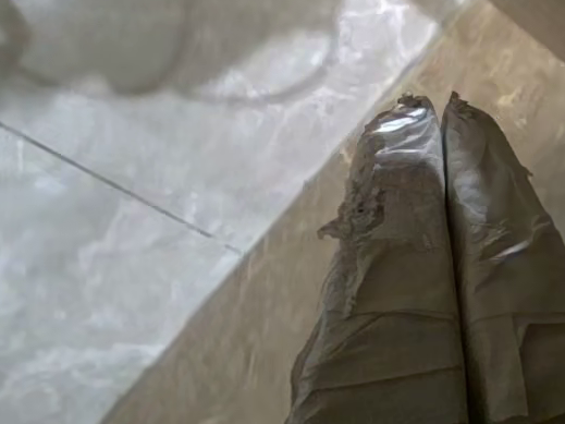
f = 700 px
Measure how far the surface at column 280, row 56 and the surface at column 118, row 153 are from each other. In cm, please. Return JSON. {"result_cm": 16.9}
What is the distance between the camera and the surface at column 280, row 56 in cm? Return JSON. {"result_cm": 60.4}
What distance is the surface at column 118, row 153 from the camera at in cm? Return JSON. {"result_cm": 64.3}
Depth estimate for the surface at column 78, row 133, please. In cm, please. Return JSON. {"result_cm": 62.7}
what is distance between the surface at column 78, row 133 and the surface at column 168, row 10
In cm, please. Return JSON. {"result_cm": 13.8}
